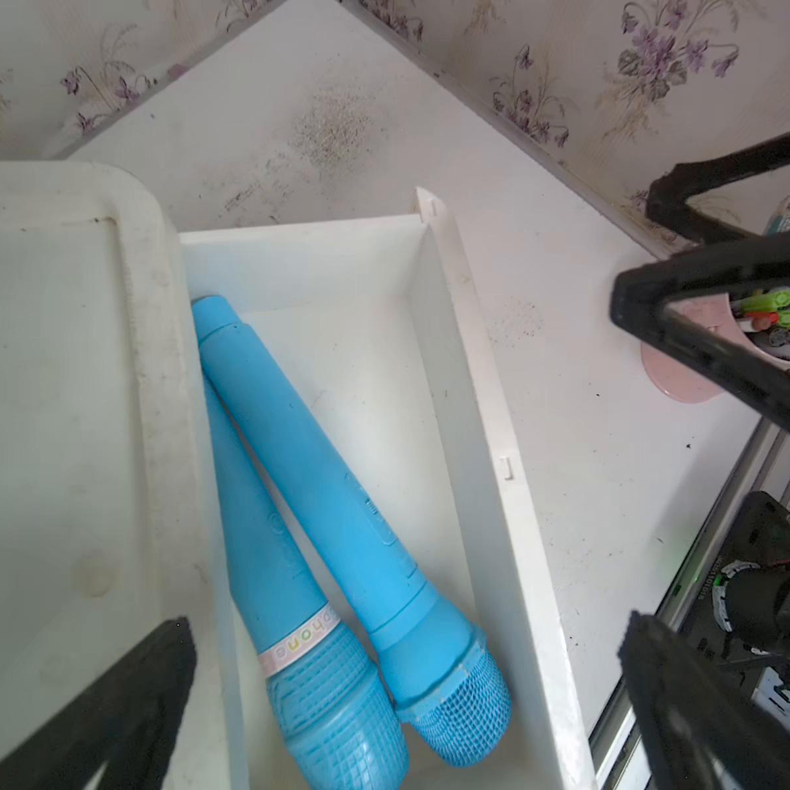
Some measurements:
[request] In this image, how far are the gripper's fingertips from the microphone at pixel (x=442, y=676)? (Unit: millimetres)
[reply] I estimate 106 mm.
